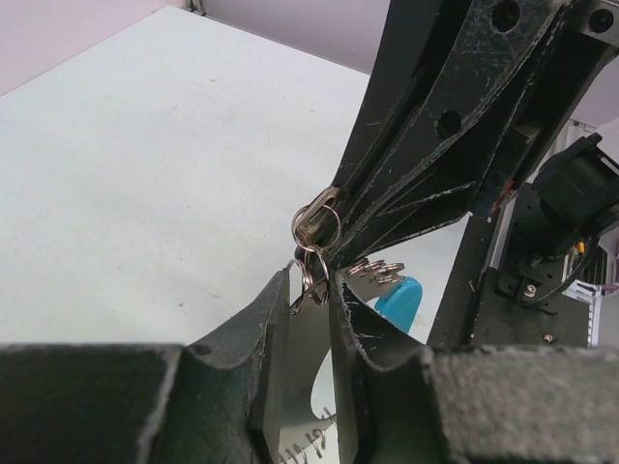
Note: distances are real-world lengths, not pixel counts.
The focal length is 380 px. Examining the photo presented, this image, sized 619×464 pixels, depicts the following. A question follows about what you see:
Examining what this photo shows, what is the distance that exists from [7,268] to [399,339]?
18.55 inches

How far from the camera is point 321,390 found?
14.06 inches

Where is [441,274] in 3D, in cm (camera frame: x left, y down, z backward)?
(-15.3, 4.7, -44.9)

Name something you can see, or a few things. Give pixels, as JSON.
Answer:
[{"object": "keyring", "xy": [315, 269]}, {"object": "flat silvery key", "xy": [309, 376]}]

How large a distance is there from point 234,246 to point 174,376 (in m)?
0.41

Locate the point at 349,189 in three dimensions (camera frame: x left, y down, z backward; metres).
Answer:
(-0.014, -0.017, -0.146)

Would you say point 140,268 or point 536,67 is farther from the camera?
point 140,268

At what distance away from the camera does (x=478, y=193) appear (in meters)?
0.17

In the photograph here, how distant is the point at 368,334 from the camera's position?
0.281 feet

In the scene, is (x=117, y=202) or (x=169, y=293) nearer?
(x=169, y=293)

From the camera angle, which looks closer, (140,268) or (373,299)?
(373,299)

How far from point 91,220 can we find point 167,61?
35.8 cm

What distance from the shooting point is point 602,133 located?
0.37 metres

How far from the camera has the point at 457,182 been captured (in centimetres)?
15.9

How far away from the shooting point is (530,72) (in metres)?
0.12

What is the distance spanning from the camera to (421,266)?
1.485 ft

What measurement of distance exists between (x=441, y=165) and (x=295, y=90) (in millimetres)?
535

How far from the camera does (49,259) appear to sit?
412 millimetres
